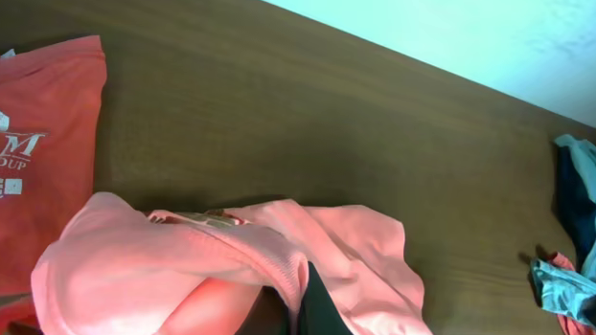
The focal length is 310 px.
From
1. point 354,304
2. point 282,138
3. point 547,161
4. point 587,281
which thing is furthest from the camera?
point 547,161

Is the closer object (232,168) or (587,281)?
(232,168)

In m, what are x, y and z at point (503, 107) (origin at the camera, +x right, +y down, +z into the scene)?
(0.453, -0.132, 0.681)

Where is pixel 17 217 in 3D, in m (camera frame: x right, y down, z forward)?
(-0.230, 0.041, 0.252)

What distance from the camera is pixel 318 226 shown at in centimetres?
36.4

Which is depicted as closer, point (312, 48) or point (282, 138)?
point (282, 138)

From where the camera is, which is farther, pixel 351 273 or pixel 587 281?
pixel 587 281

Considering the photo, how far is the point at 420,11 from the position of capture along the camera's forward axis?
52.6cm

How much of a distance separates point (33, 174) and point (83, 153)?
45 millimetres

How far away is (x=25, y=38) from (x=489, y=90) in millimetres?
802

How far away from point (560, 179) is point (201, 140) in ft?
2.388

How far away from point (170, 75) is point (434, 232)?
1.407 feet

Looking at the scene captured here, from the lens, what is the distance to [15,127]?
0.278 metres

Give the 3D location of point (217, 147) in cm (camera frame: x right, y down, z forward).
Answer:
(-9.9, -2.4, 37.9)

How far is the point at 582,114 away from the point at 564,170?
0.221m

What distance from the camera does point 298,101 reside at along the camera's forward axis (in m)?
0.457

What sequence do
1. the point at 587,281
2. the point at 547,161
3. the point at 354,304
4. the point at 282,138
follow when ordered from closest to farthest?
the point at 354,304 < the point at 282,138 < the point at 587,281 < the point at 547,161

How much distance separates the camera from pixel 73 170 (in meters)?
0.290

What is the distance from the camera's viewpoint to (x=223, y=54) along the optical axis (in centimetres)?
43.9

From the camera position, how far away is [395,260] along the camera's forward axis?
395mm

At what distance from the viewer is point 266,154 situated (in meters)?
0.403

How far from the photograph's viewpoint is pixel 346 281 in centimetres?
35.3

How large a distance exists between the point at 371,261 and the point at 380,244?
0.027 meters
